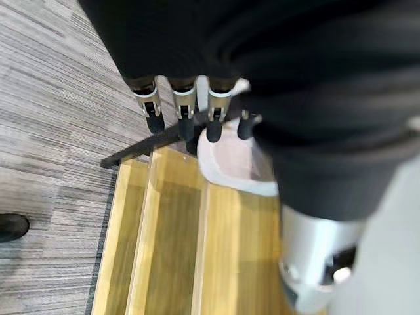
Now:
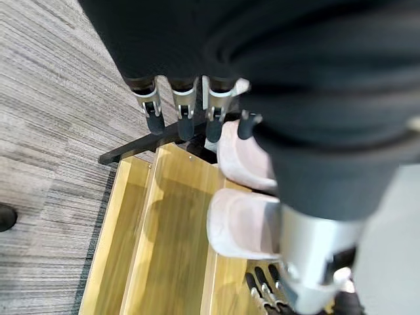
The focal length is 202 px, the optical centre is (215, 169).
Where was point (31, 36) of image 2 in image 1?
[24, 50]
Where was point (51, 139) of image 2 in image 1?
[54, 148]
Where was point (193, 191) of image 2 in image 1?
[189, 190]
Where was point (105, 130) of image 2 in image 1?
[104, 134]
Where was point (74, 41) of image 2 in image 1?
[65, 49]
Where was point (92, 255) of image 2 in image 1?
[101, 254]
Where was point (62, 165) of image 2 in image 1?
[67, 172]
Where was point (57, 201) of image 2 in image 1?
[65, 206]
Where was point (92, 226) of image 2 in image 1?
[100, 227]
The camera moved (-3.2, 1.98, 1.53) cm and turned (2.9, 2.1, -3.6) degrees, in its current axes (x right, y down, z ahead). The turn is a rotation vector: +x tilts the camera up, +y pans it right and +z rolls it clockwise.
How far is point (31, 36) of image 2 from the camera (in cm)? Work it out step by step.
Same point in image 1: (24, 50)
Lens distortion: too large to triangulate
Estimated depth ≈ 49.6 cm
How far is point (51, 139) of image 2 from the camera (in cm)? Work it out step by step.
Same point in image 1: (54, 148)
Lens distortion: small
Without the rotation = (54, 148) rotated by (-2.9, -2.1, 3.6) degrees = (44, 147)
Shift in y = 147 - 139 = 8 px, too small to triangulate
Estimated depth ≈ 50.4 cm
